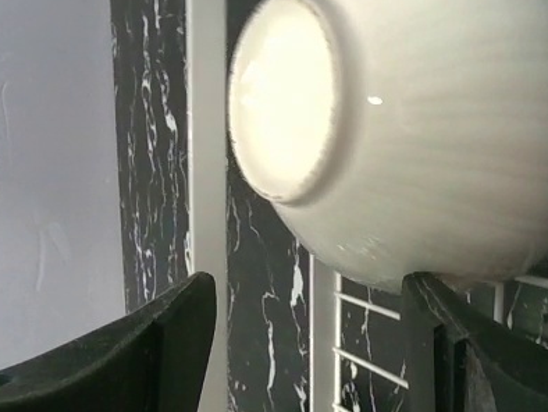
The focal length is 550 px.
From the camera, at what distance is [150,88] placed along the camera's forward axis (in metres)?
0.561

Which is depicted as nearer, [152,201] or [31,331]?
[152,201]

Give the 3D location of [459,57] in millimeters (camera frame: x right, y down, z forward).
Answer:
(41, -33, 119)

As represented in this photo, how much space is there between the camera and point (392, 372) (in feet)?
0.893

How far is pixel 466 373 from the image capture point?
0.270 ft

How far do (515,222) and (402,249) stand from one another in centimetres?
2.9

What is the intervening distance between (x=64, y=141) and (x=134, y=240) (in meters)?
0.149

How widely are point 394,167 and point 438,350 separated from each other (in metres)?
0.044

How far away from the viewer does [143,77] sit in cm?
57.6

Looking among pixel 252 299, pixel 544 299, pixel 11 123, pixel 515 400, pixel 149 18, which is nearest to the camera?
pixel 515 400

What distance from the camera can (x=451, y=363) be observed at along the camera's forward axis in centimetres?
9.2

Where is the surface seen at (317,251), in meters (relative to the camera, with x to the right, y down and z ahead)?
(0.013, 0.013, 0.156)

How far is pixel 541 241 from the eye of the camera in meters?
0.135

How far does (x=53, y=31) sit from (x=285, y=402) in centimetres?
50.6

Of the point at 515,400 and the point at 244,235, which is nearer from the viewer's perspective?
the point at 515,400

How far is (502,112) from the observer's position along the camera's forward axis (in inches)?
4.71

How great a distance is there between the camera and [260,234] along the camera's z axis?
0.384 metres

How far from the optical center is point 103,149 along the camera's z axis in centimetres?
69.5

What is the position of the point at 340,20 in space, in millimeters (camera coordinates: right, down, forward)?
(15, -43, 126)

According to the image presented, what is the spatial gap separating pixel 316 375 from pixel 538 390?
0.179 metres

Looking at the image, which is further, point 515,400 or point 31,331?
point 31,331

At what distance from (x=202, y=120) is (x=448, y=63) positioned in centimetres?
10.5

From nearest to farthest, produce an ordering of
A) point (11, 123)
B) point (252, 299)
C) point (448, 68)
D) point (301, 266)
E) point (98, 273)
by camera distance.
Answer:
1. point (448, 68)
2. point (301, 266)
3. point (252, 299)
4. point (11, 123)
5. point (98, 273)
